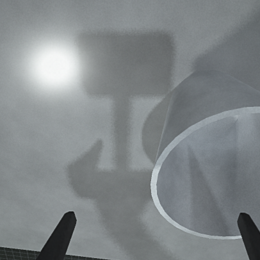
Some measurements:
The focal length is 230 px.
closest to lens, the cup near (x=236, y=159) or point (x=125, y=107): The cup near (x=236, y=159)
Euclidean distance the cup near (x=236, y=159) to point (x=190, y=222): 0.068 metres
range to point (x=44, y=49): 0.184 metres
point (x=190, y=222) vs point (x=89, y=81) nearer: Point (x=190, y=222)
point (x=114, y=59) depth: 0.181 metres
lens-to-point (x=21, y=31) distance: 0.179 metres
range to point (x=183, y=166): 0.170 metres
spatial distance point (x=21, y=31) to point (x=89, y=81): 0.057 metres
